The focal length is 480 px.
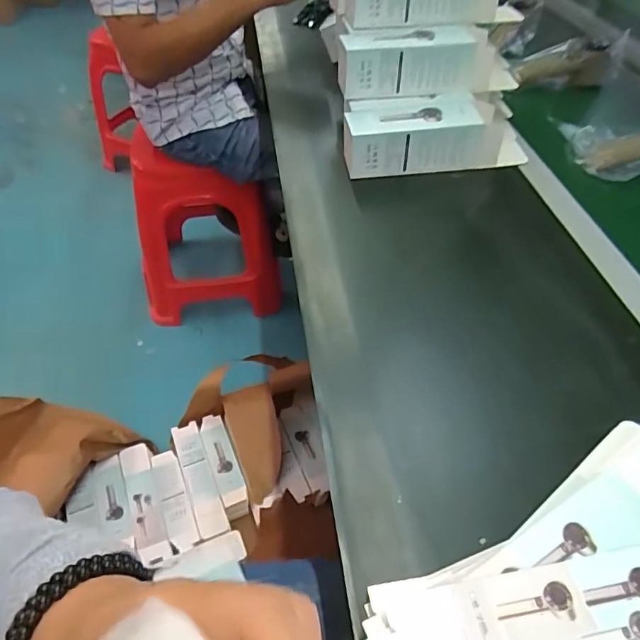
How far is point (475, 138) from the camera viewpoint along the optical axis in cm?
59.4

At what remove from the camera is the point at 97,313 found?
6.212 ft

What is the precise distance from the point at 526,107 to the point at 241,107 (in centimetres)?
58.5

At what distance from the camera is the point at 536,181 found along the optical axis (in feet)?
2.037

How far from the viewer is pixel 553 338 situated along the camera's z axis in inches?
17.81

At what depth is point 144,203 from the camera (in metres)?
1.237

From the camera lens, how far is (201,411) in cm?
111.2

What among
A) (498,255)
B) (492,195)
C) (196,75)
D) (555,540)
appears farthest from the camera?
(196,75)

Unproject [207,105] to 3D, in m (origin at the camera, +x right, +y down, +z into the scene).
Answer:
(-0.242, -0.460, 1.031)

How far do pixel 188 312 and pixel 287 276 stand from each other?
315 mm

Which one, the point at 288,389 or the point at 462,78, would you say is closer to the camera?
the point at 462,78

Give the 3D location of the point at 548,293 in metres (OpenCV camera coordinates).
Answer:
(0.221, -0.026, 0.467)

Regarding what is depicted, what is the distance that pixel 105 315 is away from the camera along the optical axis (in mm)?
1900

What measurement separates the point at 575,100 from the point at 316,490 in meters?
0.887

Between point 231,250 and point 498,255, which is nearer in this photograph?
point 498,255

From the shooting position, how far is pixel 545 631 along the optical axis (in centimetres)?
25.2

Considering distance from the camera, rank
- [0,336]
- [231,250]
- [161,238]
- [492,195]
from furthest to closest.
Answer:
[0,336] → [231,250] → [161,238] → [492,195]

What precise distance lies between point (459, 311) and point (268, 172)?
2.364ft

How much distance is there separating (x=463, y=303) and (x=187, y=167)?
0.825m

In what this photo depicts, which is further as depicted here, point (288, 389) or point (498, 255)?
point (288, 389)

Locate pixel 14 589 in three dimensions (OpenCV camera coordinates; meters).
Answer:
(-0.125, 0.110, 0.197)

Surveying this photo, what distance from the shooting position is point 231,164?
1.059m

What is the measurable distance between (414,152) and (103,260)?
152.0cm
